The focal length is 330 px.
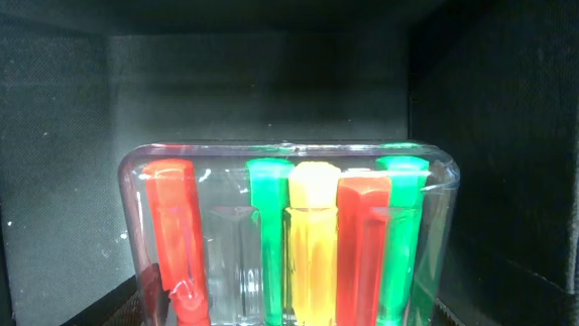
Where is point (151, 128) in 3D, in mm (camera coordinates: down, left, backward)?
(-14, 57, -134)

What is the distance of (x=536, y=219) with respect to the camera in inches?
2.92

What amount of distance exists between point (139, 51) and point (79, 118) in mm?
37

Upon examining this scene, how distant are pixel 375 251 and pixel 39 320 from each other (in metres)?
0.156

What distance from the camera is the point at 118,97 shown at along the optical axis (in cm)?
13.2

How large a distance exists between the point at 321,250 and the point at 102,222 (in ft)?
0.372

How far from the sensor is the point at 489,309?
91mm

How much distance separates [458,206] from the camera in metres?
0.102

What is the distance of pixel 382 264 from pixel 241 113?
3.54 inches

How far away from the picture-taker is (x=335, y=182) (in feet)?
0.198

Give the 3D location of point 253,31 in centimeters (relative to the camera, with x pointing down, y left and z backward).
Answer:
(-5.3, 1.4, -13.1)

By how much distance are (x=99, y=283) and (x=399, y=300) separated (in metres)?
0.130

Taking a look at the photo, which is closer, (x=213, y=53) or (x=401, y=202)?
(x=401, y=202)

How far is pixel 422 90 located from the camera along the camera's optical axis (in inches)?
4.81

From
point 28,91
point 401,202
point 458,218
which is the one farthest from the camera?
point 28,91

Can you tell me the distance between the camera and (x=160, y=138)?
135mm

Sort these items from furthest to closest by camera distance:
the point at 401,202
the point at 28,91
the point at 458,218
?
the point at 28,91 → the point at 458,218 → the point at 401,202

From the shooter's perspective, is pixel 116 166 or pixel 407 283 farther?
pixel 116 166

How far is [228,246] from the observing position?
0.065 meters

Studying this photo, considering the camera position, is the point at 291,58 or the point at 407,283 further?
the point at 291,58

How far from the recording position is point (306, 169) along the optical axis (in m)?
0.061

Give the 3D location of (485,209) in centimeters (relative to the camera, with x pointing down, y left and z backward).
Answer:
(1.3, -5.4, -9.0)

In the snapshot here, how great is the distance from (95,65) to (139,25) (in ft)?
0.092
